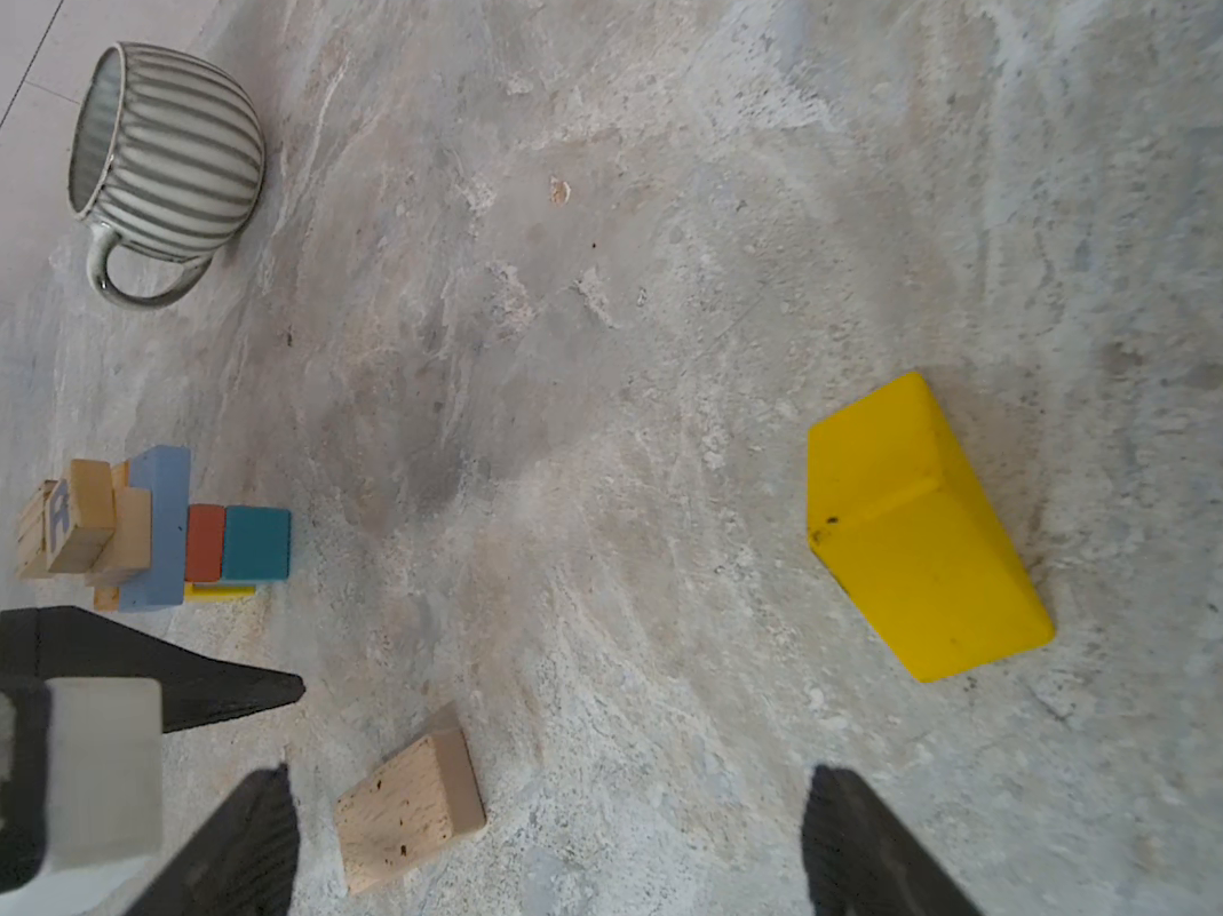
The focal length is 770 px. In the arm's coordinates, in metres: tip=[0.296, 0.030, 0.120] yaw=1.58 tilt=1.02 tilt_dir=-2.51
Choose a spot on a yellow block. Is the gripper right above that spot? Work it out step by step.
Yellow block: at (907, 533)
Where the gripper would land: (874, 730)
Offset right in the picture ≈ 0.021 m
Offset up in the picture ≈ 0.037 m
Picture right, in the arm's axes = (cos(yaw), sin(yaw)) = (cos(1.58), sin(1.58)) = (-0.009, 1.000)
Picture up, in the arm's axes = (-sin(yaw), cos(yaw)) = (-1.000, -0.009)
Move = offset right × picture right + offset up × picture up = 0.021 × (-0.009, 1.000) + 0.037 × (-1.000, -0.009) = (-0.037, 0.021) m
Goal = tip + move = (0.296, 0.030) + (-0.037, 0.021) = (0.259, 0.051) m
Length of the move = √((-0.037)² + 0.021²) = 0.043 m
Lined up (within 0.02 m)? 0.043 ≥ 0.02, so no
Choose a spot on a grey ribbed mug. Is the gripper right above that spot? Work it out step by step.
Grey ribbed mug: at (167, 137)
Where the gripper would land: (874, 730)
Offset right in the picture ≈ -0.282 m
Offset up in the picture ≈ 0.235 m
Picture right, in the arm's axes = (cos(yaw), sin(yaw)) = (cos(1.58), sin(1.58)) = (-0.009, 1.000)
Picture up, in the arm's axes = (-sin(yaw), cos(yaw)) = (-1.000, -0.009)
Move = offset right × picture right + offset up × picture up = -0.282 × (-0.009, 1.000) + 0.235 × (-1.000, -0.009) = (-0.232, -0.284) m
Goal = tip + move = (0.296, 0.030) + (-0.232, -0.284) = (0.064, -0.254) m
Length of the move = √((-0.232)² + (-0.284)²) = 0.367 m
Lined up (within 0.02 m)? 0.367 ≥ 0.02, so no
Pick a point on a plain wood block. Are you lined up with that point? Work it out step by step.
Plain wood block: at (412, 810)
Where the gripper would land: (874, 730)
Offset right in the picture ≈ -0.144 m
Offset up in the picture ≈ -0.031 m
Picture right, in the arm's axes = (cos(yaw), sin(yaw)) = (cos(1.58), sin(1.58)) = (-0.009, 1.000)
Picture up, in the arm's axes = (-sin(yaw), cos(yaw)) = (-1.000, -0.009)
Move = offset right × picture right + offset up × picture up = -0.144 × (-0.009, 1.000) + (-0.031) × (-1.000, -0.009) = (0.032, -0.144) m
Goal = tip + move = (0.296, 0.030) + (0.032, -0.144) = (0.328, -0.114) m
Length of the move = √(0.032² + (-0.144)²) = 0.148 m
Lined up (within 0.02 m)? 0.148 ≥ 0.02, so no
